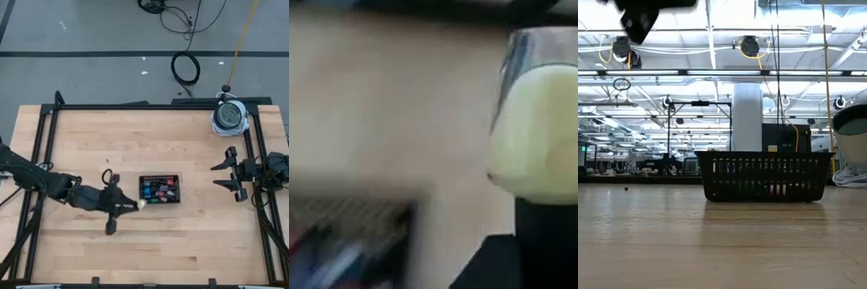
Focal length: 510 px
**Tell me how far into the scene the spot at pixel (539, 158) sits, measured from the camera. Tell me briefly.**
The spot at pixel (539, 158) sits 7.9 centimeters from the camera.

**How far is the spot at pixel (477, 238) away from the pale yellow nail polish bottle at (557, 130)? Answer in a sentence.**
A string stretched from the spot at pixel (477, 238) to the pale yellow nail polish bottle at (557, 130) would measure 29.2 centimeters.

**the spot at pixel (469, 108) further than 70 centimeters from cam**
no

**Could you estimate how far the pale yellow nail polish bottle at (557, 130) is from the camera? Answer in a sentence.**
In camera coordinates, the pale yellow nail polish bottle at (557, 130) has a depth of 7.9 centimeters.

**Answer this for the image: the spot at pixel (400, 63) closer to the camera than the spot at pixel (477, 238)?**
no

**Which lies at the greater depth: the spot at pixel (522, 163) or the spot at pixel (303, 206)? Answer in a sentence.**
Measured from the camera, the farther of the spot at pixel (522, 163) and the spot at pixel (303, 206) is the spot at pixel (303, 206).

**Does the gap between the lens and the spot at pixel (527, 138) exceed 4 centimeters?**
yes

